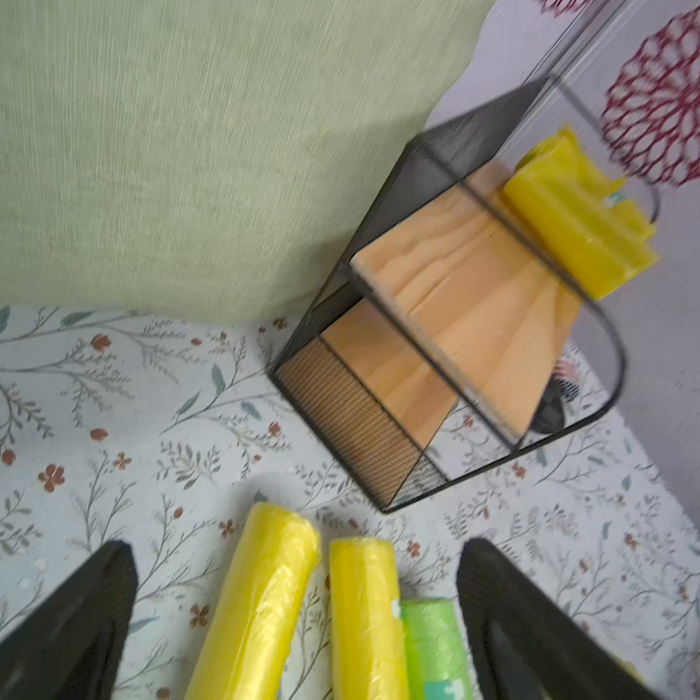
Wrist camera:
(1) A person facing the same way as the camera: which side of the yellow roll at (276, 557) is the green roll at (436, 652) on for them, left or right?
A. left
B. right
Solution: B
(2) To set a cup at the far left of the pair in the image, next to which object should it go, the green roll at (436, 652) or the yellow roll at (276, 557)?
A. the green roll
B. the yellow roll
Solution: B
